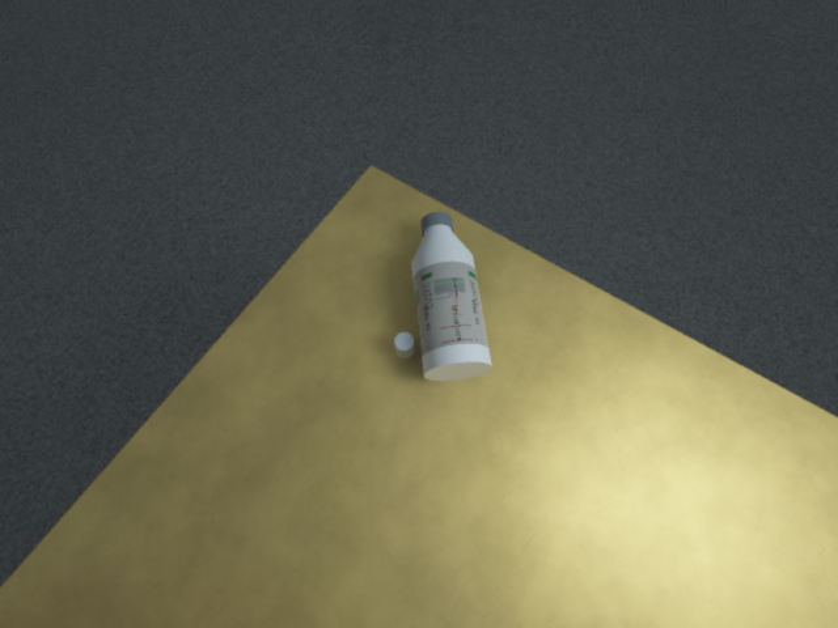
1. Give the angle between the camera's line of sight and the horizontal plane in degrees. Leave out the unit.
68
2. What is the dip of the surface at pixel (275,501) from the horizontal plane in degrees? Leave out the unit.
0
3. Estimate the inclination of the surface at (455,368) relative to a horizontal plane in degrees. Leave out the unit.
89
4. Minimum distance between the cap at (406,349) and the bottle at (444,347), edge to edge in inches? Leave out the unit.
0.2
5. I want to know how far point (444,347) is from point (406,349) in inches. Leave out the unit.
1.7
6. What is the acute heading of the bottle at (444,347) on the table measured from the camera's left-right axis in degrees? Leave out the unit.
84
